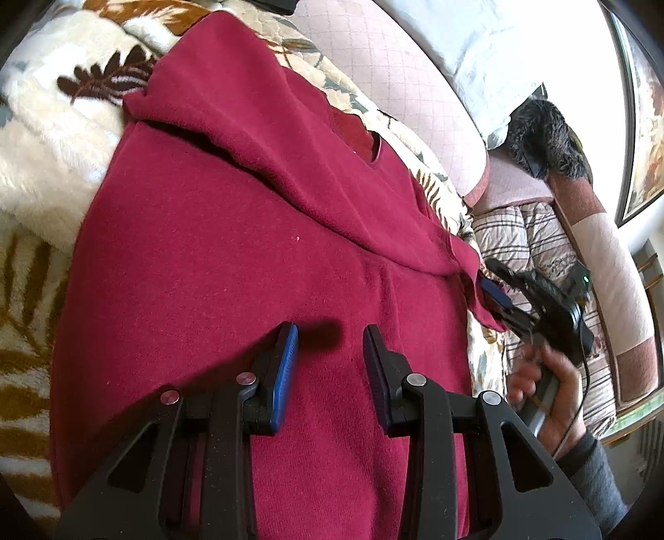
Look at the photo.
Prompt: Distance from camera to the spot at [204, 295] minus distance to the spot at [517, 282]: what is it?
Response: I'd say -6.3 inches.

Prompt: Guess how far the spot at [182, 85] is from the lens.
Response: The spot at [182, 85] sits about 3.6 inches away.

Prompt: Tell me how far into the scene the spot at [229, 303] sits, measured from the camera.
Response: About 4.0 inches.

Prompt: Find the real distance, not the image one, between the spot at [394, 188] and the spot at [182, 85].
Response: Approximately 9.9 inches.

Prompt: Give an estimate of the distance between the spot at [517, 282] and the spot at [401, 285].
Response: approx 7.0 inches

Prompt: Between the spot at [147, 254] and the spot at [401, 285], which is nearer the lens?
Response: The spot at [147, 254] is nearer the lens.

